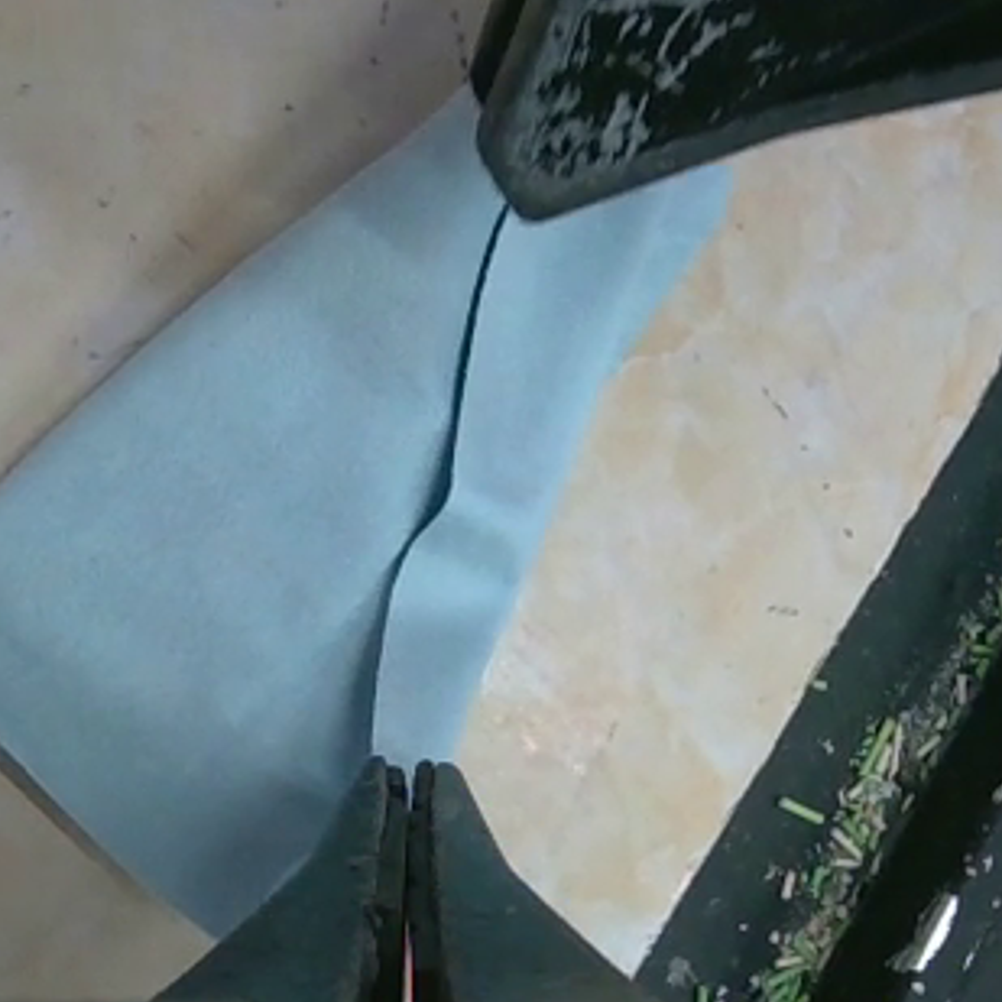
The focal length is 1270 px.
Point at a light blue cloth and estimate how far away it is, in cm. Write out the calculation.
Position in the image: (248, 575)
Edges: (202, 303), (512, 612)
Apparent span = √((512 − 202)² + (612 − 303)²) = 438 px
True span ≈ 5.7 cm
Distance from the camera = focal length × true span ÷ apparent span = 1270 × 5.7 ÷ 438 = 16.5 cm
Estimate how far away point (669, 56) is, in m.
0.116
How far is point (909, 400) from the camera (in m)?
0.211
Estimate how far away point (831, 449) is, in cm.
20.4
